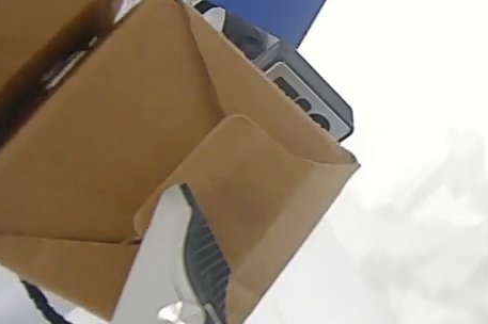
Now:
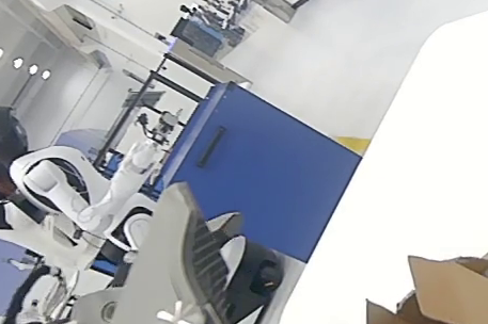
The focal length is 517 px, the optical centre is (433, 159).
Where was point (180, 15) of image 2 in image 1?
out of view
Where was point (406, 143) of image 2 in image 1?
out of view
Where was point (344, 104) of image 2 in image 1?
out of view
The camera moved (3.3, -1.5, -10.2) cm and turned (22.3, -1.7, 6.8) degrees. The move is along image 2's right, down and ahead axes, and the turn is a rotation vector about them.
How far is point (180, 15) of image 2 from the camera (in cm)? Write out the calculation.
Same point in image 1: out of view, so can't triangulate
Depth by eye ≈ 620.7 cm
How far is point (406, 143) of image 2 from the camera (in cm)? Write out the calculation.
Same point in image 1: out of view, so can't triangulate
Depth by eye ≈ 79.0 cm
